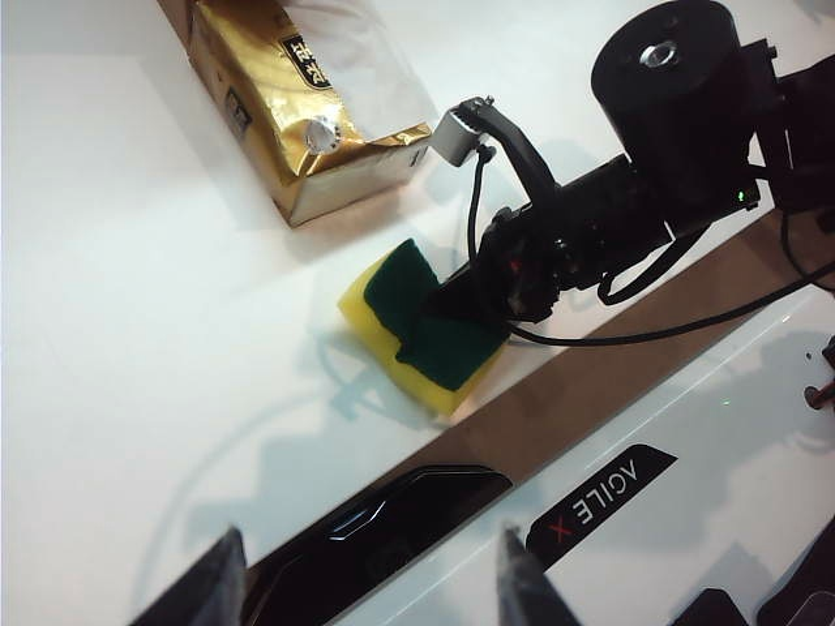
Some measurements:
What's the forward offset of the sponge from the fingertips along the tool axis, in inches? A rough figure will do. 10
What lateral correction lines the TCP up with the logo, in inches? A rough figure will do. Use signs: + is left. -5
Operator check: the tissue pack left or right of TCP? left
